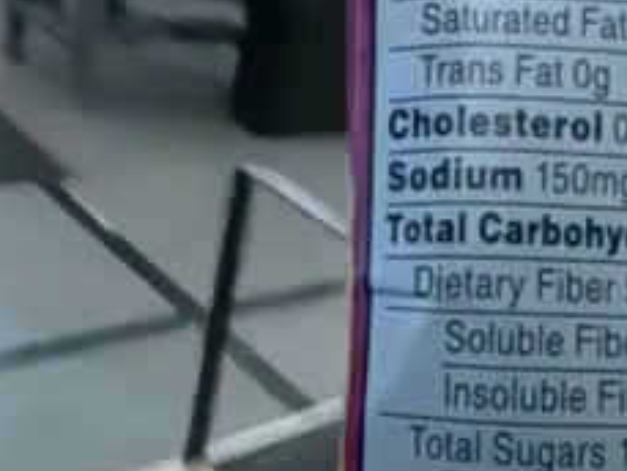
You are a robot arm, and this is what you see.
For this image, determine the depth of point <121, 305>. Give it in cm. About 224.8 centimeters
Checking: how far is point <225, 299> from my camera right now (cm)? About 35.3 centimeters
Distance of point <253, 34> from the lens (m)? About 3.498 meters
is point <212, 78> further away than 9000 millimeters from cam Nope
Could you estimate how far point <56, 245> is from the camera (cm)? About 247.2 centimeters
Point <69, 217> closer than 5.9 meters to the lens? Yep
